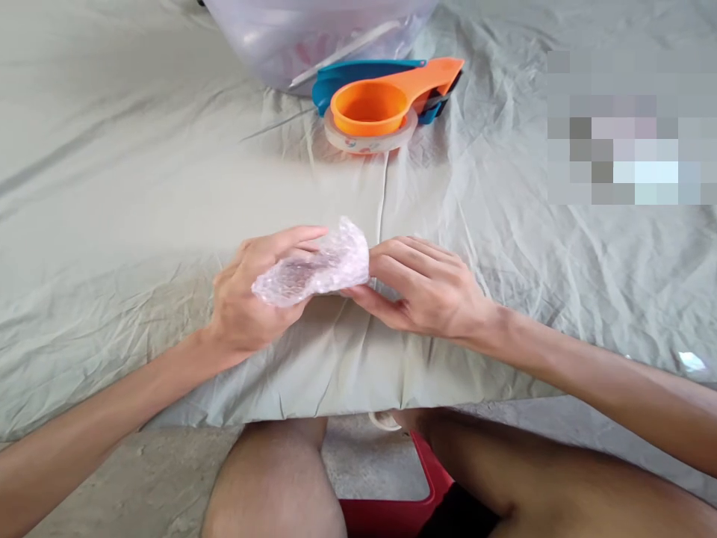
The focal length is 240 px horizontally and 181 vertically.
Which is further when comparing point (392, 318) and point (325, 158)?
point (325, 158)

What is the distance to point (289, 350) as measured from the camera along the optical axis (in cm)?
21.7

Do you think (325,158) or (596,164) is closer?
(325,158)

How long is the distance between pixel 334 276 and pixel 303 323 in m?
0.132

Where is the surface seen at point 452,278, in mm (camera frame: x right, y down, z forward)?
(57, 8, 160)

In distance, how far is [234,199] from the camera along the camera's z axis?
25.2cm

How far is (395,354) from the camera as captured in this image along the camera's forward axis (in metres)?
0.236

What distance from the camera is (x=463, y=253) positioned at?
27.5 centimetres

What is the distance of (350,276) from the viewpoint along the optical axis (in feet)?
0.422

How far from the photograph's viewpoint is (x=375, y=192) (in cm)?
27.9

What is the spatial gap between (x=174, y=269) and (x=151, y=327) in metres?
0.081

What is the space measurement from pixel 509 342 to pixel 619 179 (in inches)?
11.79

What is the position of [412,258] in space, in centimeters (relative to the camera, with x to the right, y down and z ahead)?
(3.3, -0.9, 16.0)

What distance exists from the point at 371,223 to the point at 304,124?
0.640 feet

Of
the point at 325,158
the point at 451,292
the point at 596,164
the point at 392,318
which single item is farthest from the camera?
the point at 596,164

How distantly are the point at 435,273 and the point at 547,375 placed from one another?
0.472 ft

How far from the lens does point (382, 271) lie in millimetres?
156

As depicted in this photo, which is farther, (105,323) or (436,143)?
(436,143)

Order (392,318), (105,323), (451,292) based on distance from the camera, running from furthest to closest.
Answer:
(105,323)
(392,318)
(451,292)

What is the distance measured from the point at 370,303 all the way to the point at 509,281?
7.14 inches

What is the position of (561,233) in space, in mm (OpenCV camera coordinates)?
(216, -51, 301)

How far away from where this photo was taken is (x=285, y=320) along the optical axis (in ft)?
0.549

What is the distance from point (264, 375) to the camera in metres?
0.209
